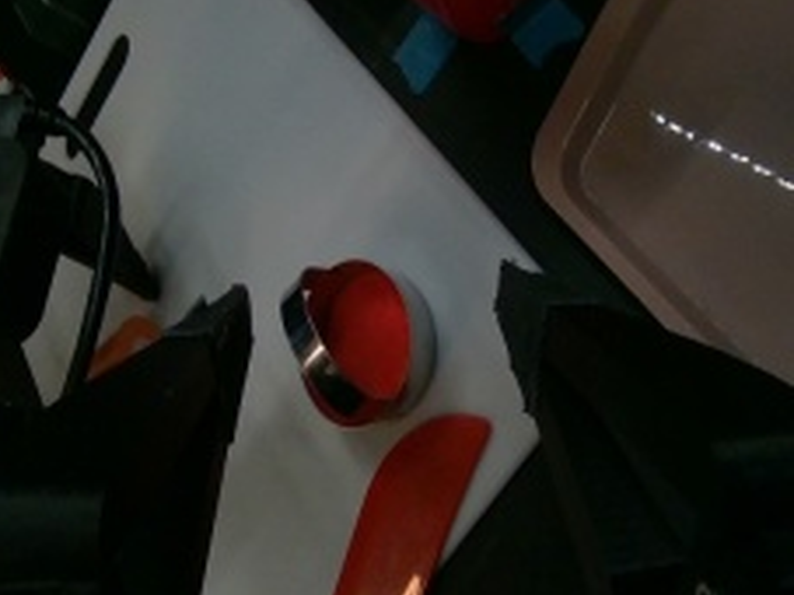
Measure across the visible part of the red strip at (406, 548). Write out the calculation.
Real size ≈ 4.5 cm
Edges: (353, 529), (438, 561)
Size in pixels = √((438 − 353)² + (561 − 529)²) = 91 px
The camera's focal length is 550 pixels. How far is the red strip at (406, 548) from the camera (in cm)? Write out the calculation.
Distance from the camera = focal length × real size / size in pixels = 550 × 4.5 / 91 = 27.2 cm
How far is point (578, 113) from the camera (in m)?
0.250
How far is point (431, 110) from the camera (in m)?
0.300
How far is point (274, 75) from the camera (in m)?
0.362
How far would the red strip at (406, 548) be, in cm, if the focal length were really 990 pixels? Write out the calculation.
Distance from the camera = focal length × real size / size in pixels = 990 × 4.5 / 91 = 49.0 cm
